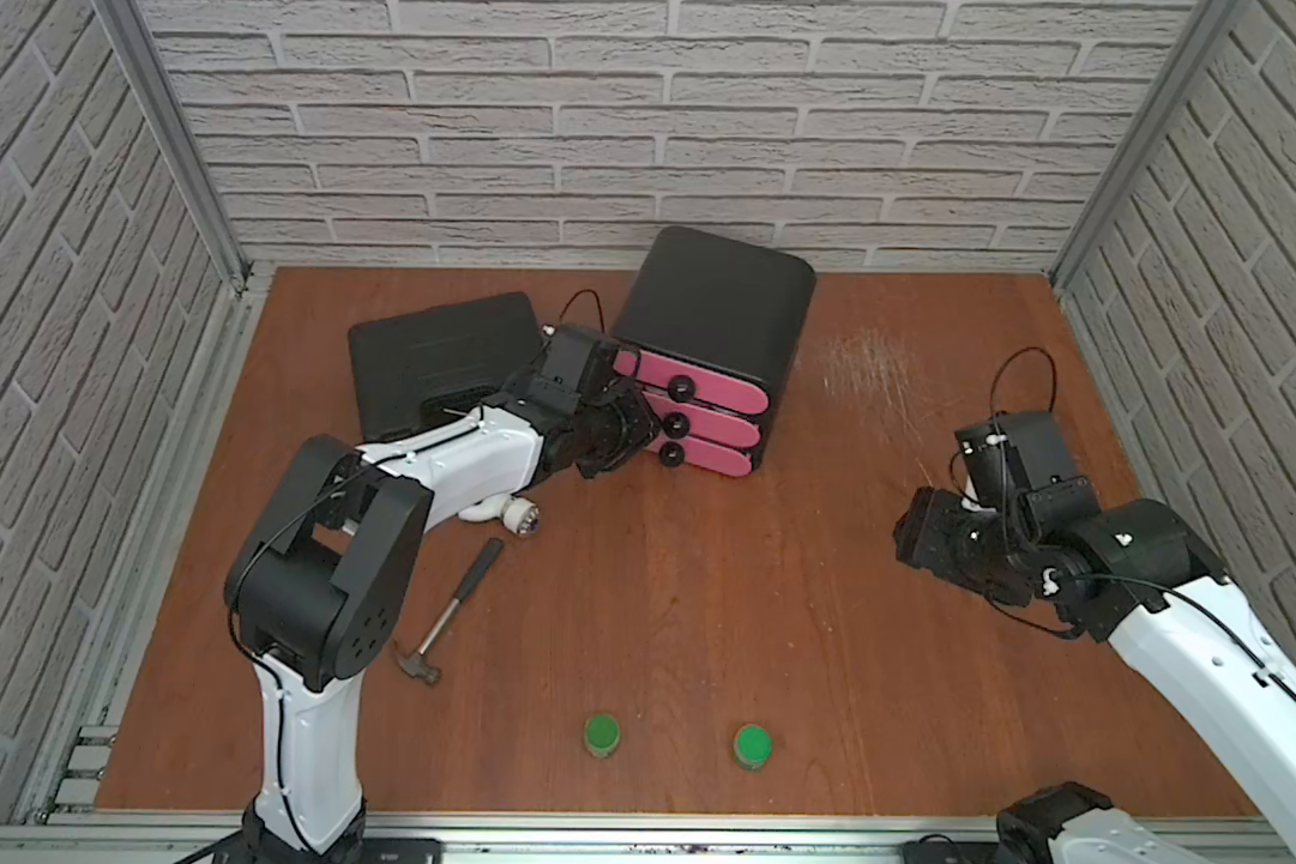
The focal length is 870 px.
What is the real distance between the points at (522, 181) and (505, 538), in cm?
47.5
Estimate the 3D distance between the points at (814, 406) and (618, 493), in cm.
27.9
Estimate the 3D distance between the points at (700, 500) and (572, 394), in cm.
29.5
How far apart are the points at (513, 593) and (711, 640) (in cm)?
21.6
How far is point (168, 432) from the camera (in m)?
1.103
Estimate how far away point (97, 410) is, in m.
0.944
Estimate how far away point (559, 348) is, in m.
0.782
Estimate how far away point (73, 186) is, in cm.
89.2
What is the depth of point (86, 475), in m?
0.924
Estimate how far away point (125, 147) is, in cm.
99.5
